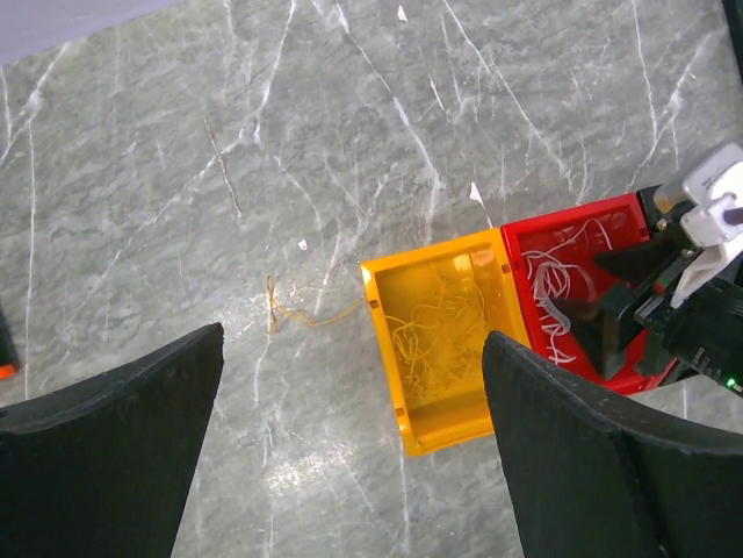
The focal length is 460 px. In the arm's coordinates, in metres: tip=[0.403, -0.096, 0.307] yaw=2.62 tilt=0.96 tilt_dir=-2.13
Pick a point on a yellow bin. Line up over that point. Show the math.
Yellow bin: at (437, 297)
Spot straight below the gripper: (351, 323)
Offset right in the image ≈ 0.083 m
Offset up in the image ≈ 0.026 m
Image right, in the arm's axes = (cos(yaw), sin(yaw)) = (cos(2.62), sin(2.62)) = (-0.867, 0.498)
Image up, in the arm's axes = (-sin(yaw), cos(yaw)) = (-0.498, -0.867)
Move = offset right × image right + offset up × image up = 0.083 × (-0.867, 0.498) + 0.026 × (-0.498, -0.867) = (-0.085, 0.019) m
Target = tip + move = (0.403, -0.096) + (-0.085, 0.019) = (0.318, -0.077) m
Distance to move = √((-0.085)² + 0.019²) = 0.087 m
Already lined up (within 0.02 m)? 0.087 ≥ 0.02, so no
